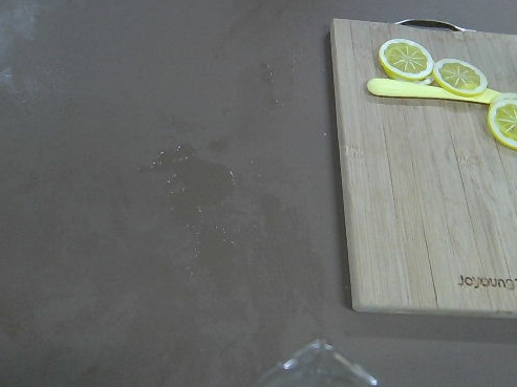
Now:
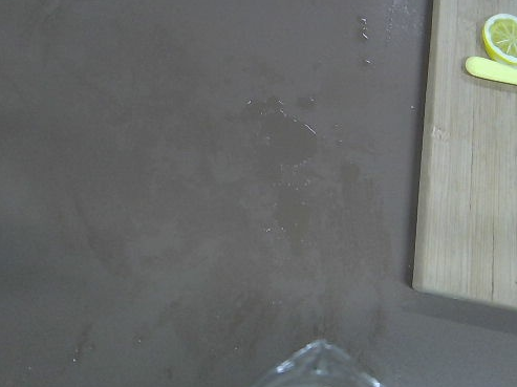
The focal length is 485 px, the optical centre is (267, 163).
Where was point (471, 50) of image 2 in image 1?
[371, 74]
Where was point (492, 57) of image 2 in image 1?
[392, 76]
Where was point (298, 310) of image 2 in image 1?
[232, 354]
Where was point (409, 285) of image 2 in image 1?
[349, 307]
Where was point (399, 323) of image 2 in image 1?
[344, 350]
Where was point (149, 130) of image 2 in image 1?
[58, 194]
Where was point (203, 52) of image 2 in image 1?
[111, 115]
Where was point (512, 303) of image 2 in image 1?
[459, 306]
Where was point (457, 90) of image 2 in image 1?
[364, 111]
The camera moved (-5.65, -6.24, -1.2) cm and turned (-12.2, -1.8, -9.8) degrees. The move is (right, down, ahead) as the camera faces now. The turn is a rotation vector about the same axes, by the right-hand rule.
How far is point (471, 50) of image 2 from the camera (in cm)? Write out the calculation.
Match in image 1: (371, 74)
Lens distortion: small
With the camera's turn undone = (371, 74) rotated by (12.2, 1.8, 9.8) degrees = (418, -17)
Disparity in y = -17 - 50 = -67 px
Pixels from centre = -17 - 163 = -180 px
Depth = (focal length × move down - pixels from centre × move ahead) / disparity = (485 × (-6.24) - (-180) × (-1.2)) / (-67) = (-3026.4 - 216) / (-67) = -3242.4 / (-67) = 48.4 cm
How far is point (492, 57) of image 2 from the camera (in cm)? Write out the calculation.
Match in image 1: (392, 76)
Lens distortion: small
With the camera's turn undone = (392, 76) rotated by (12.2, 1.8, 9.8) degrees = (439, -11)
Disparity in y = -11 - 57 = -68 px
Pixels from centre = -11 - 163 = -174 px
Depth = (focal length × move down - pixels from centre × move ahead) / disparity = (485 × (-6.24) - (-174) × (-1.2)) / (-68) = (-3026.4 - 208.8) / (-68) = -3235.2 / (-68) = 47.6 cm
